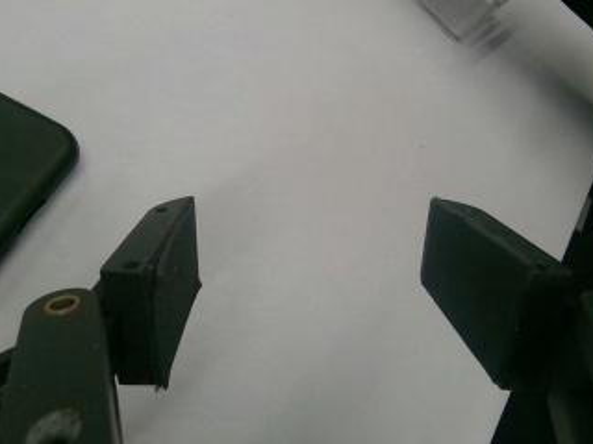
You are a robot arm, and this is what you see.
the surface at [228, 385] depth (from camera) ... 15 centimetres
the surface at [315, 119] depth ... 23 centimetres
farther from lens, the surface at [473, 37] or the surface at [384, 265] ... The surface at [473, 37]
the surface at [50, 163] depth from viewpoint ... 14 centimetres
the surface at [45, 130] observed depth ... 15 centimetres
camera-to-surface at [241, 335] distance ... 16 centimetres
